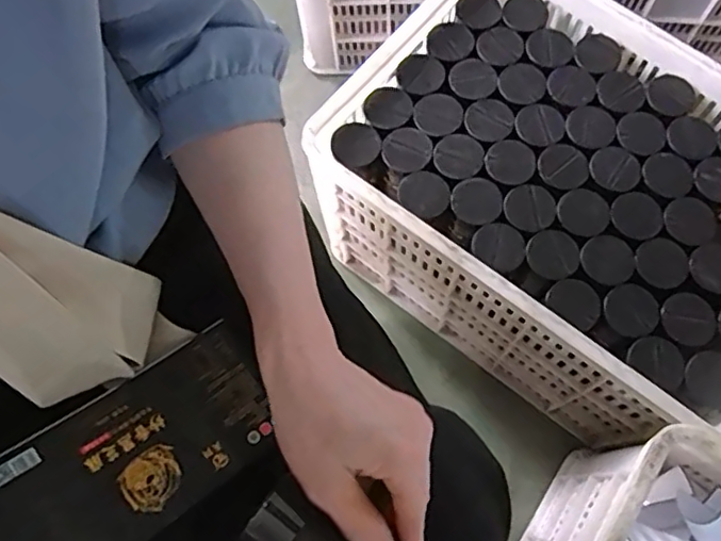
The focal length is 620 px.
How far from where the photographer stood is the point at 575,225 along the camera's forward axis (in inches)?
28.66

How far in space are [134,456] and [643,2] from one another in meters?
0.96

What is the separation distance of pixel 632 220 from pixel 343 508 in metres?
0.54

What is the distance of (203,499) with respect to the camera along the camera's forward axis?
0.41 m

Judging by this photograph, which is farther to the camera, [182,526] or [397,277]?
[397,277]

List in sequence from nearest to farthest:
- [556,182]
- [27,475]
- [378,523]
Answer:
[378,523], [27,475], [556,182]

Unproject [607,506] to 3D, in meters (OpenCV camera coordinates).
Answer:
(0.281, 0.266, 0.680)

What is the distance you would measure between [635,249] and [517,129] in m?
0.21

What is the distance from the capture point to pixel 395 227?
76.0 centimetres

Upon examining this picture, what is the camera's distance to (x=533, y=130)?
2.559 feet

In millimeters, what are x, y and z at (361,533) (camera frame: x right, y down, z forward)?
(2, 150, 357)

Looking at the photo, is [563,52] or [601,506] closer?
[601,506]

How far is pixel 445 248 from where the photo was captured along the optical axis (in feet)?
2.30

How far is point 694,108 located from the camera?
0.80 m

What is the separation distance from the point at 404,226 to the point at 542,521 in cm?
50.4

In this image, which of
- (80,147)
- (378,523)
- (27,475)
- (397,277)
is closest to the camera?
(80,147)

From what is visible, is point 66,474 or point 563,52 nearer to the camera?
point 66,474

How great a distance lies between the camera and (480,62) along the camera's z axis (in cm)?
81.8

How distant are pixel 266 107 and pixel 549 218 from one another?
43.8cm

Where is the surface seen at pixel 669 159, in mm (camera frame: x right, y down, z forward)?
(394, -141, 761)

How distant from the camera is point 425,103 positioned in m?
0.80

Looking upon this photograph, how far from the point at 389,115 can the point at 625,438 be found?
512 millimetres

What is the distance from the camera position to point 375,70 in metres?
0.79
